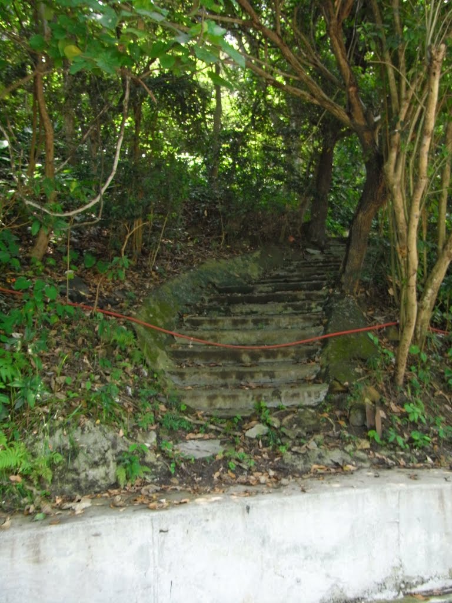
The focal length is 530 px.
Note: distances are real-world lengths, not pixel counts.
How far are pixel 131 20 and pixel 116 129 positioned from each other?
3.28m

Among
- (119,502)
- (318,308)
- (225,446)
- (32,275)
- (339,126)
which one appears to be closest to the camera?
(119,502)

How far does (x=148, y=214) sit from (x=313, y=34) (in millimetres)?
3144

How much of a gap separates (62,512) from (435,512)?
9.77ft

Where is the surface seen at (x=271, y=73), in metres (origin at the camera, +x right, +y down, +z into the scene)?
(0.62, -3.11, 7.23)

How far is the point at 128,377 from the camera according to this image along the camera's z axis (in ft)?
17.6

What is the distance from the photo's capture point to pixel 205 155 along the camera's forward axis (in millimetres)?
8602

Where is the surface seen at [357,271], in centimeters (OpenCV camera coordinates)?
(178, -40, 716)

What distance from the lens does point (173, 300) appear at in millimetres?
7219

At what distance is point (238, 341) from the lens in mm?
6637

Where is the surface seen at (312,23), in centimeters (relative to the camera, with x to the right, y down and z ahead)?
(106, -341, 652)

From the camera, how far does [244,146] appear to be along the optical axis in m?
9.27

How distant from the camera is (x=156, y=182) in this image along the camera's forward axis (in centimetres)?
692

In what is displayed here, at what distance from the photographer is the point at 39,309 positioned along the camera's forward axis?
5.00 metres

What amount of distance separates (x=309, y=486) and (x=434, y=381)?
238 cm

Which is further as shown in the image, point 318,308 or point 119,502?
point 318,308

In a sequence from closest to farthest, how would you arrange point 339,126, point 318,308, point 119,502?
point 119,502
point 318,308
point 339,126

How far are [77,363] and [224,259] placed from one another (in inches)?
169

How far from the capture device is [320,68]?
21.0ft

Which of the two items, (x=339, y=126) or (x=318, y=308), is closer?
(x=318, y=308)

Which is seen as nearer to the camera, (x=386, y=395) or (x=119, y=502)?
(x=119, y=502)

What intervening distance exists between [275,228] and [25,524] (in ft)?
25.0

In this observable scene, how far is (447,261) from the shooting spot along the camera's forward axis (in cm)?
559
